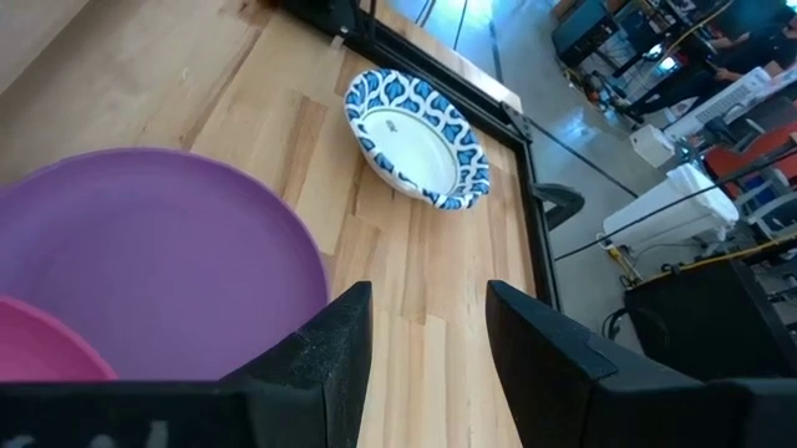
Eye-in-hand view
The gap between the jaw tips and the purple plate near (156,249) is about 22.0 cm.
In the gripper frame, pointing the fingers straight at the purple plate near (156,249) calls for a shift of 16.4 cm left and 4.8 cm down.
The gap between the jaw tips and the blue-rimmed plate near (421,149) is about 38.8 cm.
